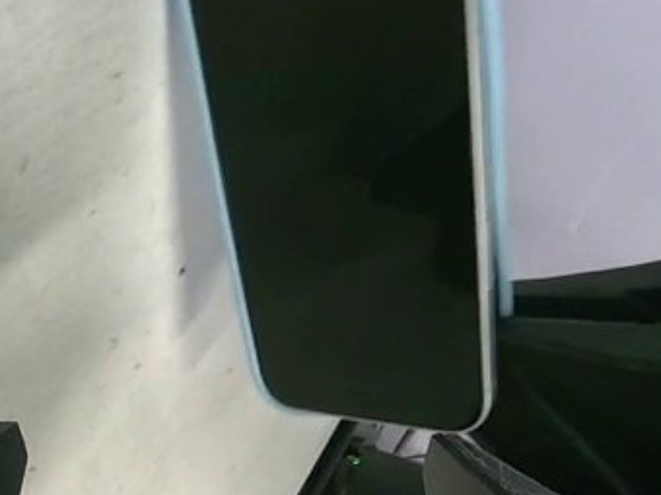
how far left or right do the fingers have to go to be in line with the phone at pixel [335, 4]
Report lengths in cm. 2.4 cm right.
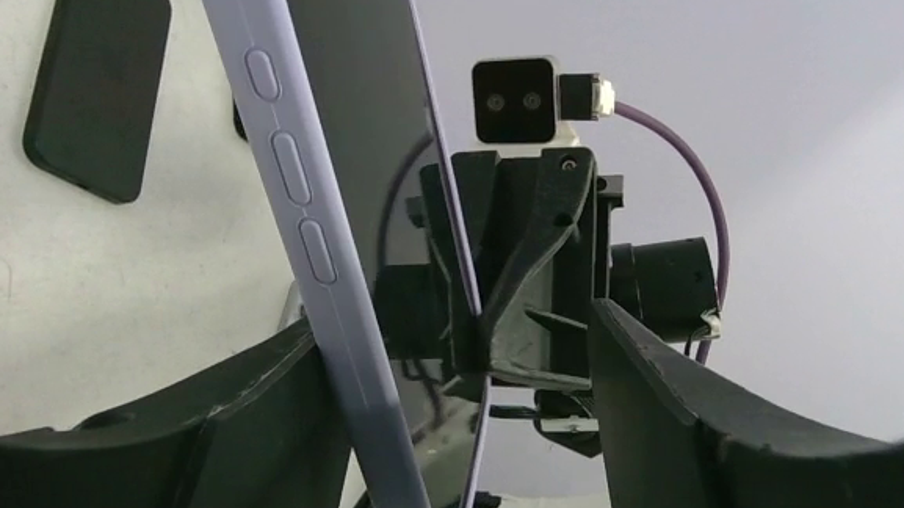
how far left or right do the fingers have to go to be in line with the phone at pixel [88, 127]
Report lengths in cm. 21.5 cm left.
